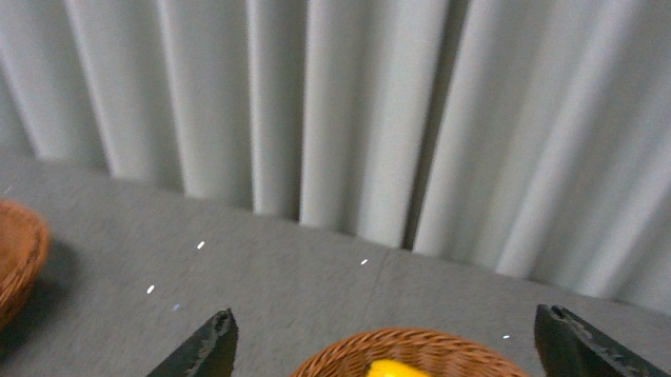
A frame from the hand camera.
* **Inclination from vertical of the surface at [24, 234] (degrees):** 42°
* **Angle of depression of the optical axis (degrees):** 30°
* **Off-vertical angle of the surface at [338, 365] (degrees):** 19°
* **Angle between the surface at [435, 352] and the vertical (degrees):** 17°
